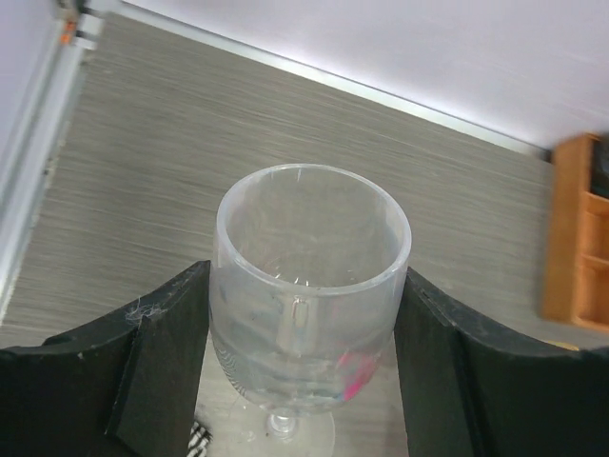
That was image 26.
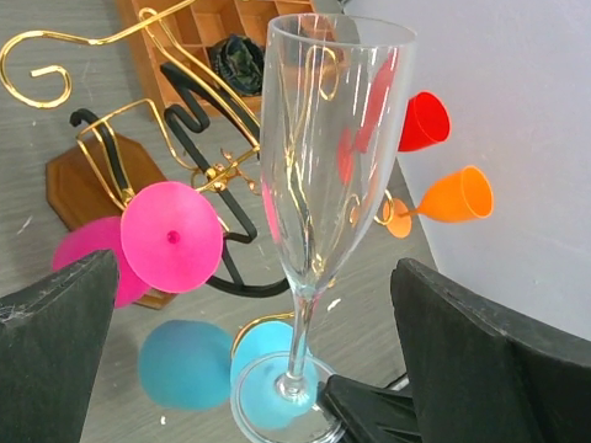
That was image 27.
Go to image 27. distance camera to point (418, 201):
0.955 meters
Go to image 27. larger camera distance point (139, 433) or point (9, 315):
Point (139, 433)
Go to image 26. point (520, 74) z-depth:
0.420 meters
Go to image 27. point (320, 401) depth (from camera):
0.283 meters
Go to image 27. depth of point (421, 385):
0.125 meters
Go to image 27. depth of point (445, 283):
0.117 meters
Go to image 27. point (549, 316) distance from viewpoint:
0.877 meters
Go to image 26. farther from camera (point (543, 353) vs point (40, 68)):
Point (40, 68)
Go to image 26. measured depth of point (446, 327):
0.087 meters
